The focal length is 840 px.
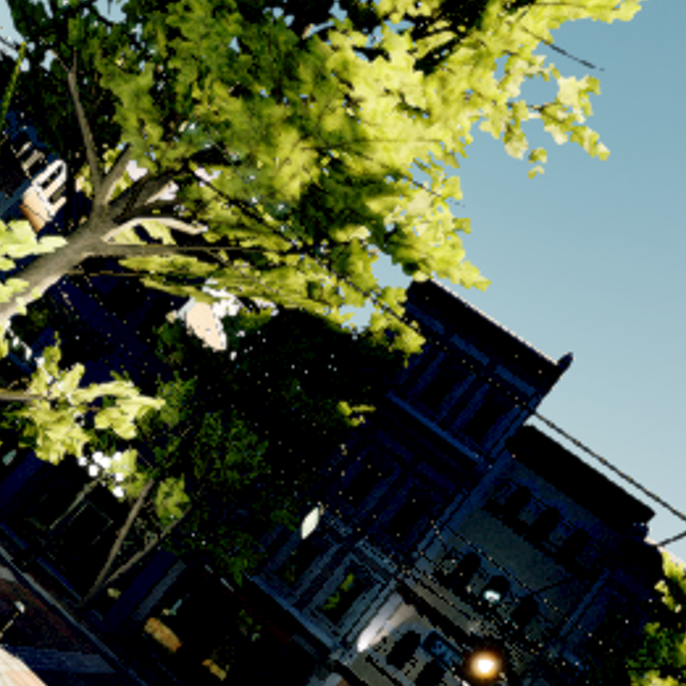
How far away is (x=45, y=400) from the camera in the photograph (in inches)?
301

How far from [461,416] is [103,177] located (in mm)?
19917

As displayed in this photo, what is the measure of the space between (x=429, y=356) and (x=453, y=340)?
3.01 feet

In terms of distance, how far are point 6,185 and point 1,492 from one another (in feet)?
35.6

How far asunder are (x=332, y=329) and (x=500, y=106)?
49.4 feet

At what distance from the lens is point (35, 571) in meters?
21.1

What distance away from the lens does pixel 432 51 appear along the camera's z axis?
6694 mm

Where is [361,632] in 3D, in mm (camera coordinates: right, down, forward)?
(434, 8119, 22928)

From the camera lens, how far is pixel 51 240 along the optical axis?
207 inches

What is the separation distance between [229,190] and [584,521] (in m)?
20.5

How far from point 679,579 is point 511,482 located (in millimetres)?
5885

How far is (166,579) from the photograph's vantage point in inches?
917

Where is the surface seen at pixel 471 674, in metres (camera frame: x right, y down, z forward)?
(2.08, 5.54, 13.79)

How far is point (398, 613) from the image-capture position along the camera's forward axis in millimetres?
23392

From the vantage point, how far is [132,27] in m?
6.66

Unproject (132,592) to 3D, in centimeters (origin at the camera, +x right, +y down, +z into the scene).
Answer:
(-601, 713, 2275)

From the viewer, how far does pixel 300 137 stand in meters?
6.28

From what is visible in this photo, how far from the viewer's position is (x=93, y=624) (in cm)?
2043
